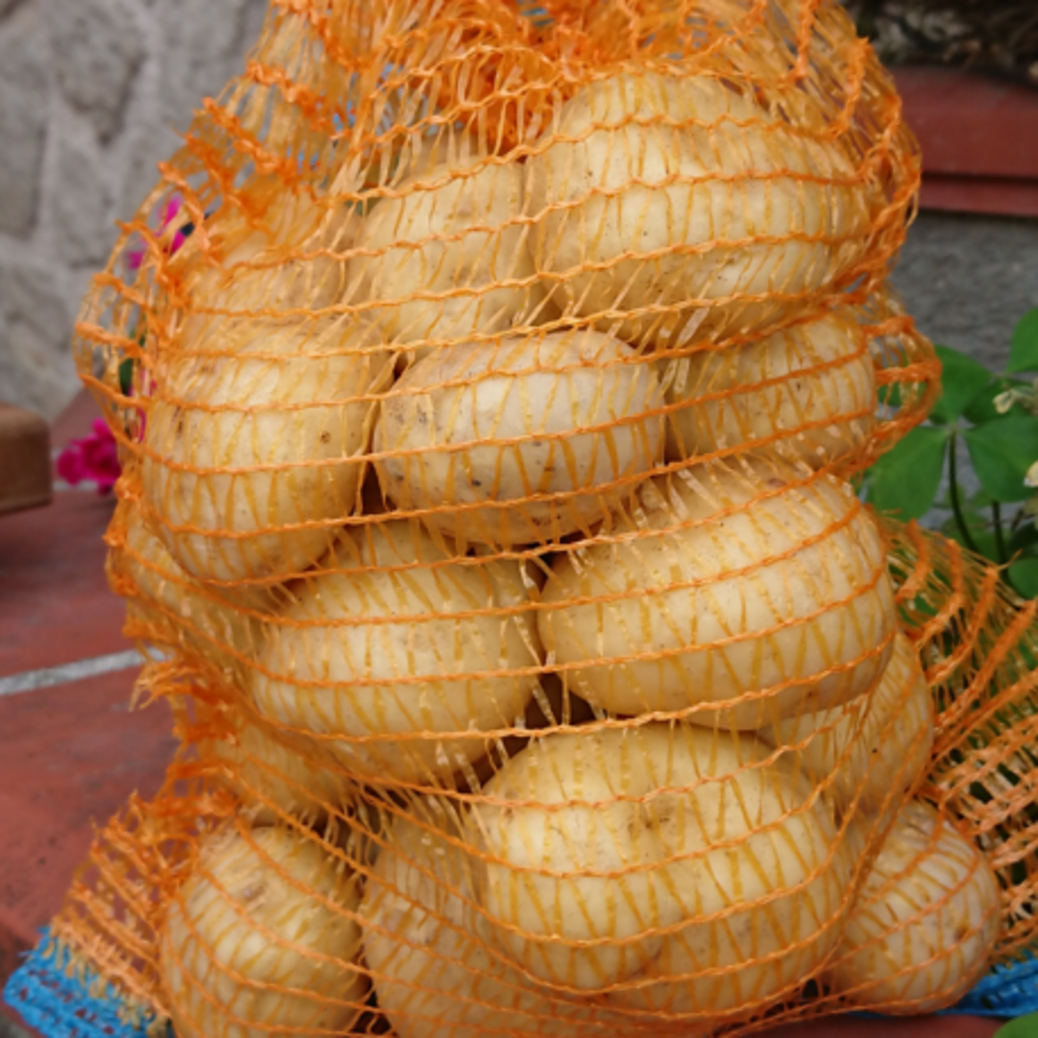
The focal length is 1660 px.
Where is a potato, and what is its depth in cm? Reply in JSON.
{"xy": [660, 869], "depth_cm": 34.1}
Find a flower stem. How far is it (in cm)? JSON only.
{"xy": [955, 492], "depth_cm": 46.1}
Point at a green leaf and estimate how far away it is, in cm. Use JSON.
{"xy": [909, 474], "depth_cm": 45.3}
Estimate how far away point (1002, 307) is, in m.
0.61
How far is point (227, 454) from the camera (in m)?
0.35
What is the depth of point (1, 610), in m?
0.60
